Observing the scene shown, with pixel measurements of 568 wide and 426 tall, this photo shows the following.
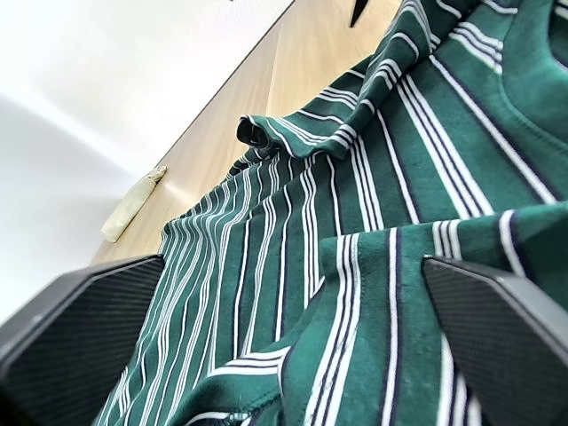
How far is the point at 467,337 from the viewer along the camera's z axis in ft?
0.220

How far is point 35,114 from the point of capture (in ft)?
2.403

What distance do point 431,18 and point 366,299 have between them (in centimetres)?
16.9

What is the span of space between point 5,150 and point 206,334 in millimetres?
852

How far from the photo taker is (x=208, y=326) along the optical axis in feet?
0.634

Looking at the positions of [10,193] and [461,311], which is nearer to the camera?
[461,311]

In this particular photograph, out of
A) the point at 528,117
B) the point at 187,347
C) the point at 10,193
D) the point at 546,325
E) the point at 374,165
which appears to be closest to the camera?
the point at 546,325

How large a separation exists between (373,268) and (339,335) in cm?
3.1

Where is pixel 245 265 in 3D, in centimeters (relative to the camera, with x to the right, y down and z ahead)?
(-3.2, 2.4, 19.5)

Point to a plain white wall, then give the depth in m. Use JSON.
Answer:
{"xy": [106, 62], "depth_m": 0.675}

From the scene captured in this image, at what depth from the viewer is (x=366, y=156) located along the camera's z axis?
0.159 m

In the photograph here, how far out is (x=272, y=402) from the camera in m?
0.103

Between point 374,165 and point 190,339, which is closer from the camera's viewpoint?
point 374,165

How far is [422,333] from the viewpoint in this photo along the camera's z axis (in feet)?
0.304

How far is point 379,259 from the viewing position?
11.0cm

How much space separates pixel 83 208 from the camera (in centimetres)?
74.8

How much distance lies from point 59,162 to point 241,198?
2.542 feet

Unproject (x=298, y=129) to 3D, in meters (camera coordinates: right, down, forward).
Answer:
(0.008, -0.087, 0.225)
